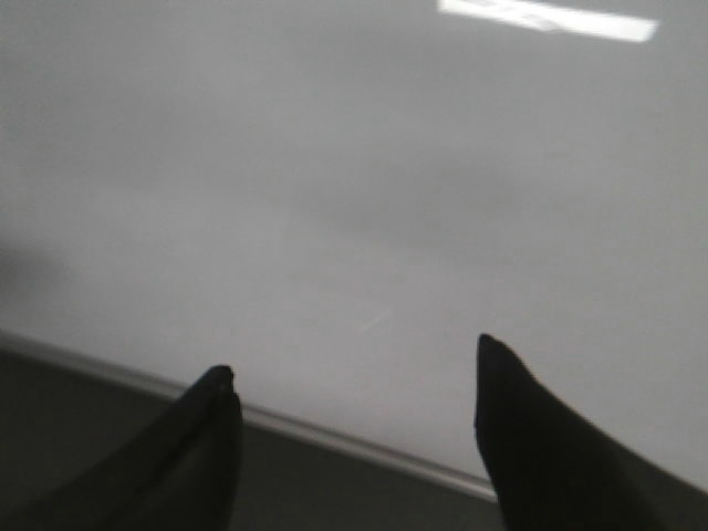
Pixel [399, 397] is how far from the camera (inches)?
15.5 inches

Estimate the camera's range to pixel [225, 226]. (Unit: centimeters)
37.6 centimeters

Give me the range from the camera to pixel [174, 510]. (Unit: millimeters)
78 millimeters

